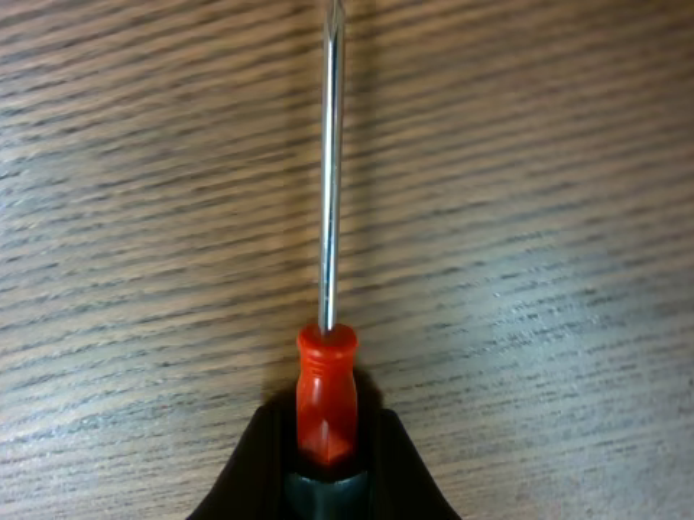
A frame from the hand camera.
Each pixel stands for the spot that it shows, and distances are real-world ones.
how far between the spot at pixel column 482, row 23 and the spot at pixel column 58, row 32 -> 6.2 cm
Given 10 cm, is the spot at pixel column 145, row 162 nearer the camera than that? Answer yes or no. -> yes
distance from camera to the spot at pixel column 249, row 473? -> 6.4 cm
The red-and-black screwdriver at column 327, row 386 is how far from the camera? -> 8.0 cm
the depth at the spot at pixel column 482, row 23? -> 7.1 cm
Estimate the real-world distance between the spot at pixel column 217, row 124 and the red-and-black screwdriver at column 327, row 386. -> 4.6 cm
What is the depth value of the spot at pixel column 376, row 344? -> 9.1 cm
Distance from the spot at pixel column 376, row 344 to the spot at pixel column 425, row 211? -> 2.8 cm
